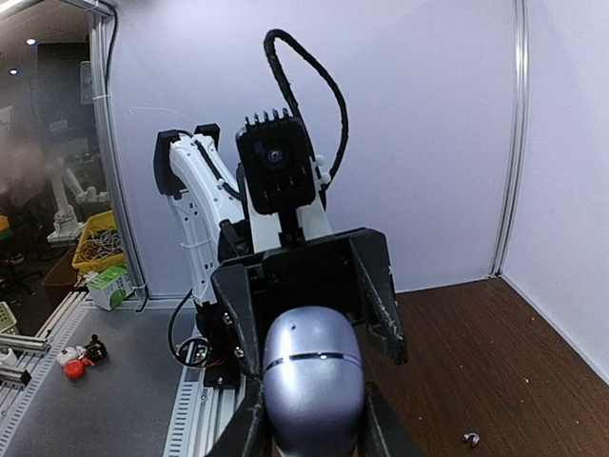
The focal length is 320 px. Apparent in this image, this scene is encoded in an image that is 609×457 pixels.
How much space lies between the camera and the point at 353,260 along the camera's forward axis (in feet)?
0.571

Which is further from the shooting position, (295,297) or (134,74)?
(134,74)

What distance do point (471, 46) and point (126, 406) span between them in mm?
1065

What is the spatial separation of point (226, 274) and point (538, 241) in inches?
32.62

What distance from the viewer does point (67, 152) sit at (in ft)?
2.097

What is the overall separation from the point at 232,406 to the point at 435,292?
0.560 m

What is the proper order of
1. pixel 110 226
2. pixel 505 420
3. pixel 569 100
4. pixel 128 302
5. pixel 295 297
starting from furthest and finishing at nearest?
pixel 110 226 → pixel 128 302 → pixel 569 100 → pixel 505 420 → pixel 295 297

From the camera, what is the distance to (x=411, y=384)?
52.0cm

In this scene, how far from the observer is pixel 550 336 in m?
0.567

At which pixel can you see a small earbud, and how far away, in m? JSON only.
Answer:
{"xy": [468, 439], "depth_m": 0.390}

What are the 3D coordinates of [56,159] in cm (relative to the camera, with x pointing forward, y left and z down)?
(62.0, 62.6, -16.6)

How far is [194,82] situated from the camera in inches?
23.65

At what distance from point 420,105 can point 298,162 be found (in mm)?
622

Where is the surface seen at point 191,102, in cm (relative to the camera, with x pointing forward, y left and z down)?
(61.6, 24.7, -26.1)

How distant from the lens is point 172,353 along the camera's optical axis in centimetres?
57.4

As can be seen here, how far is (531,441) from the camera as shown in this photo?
0.356m

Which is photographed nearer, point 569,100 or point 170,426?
point 170,426

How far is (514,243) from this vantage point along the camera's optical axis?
0.794 m
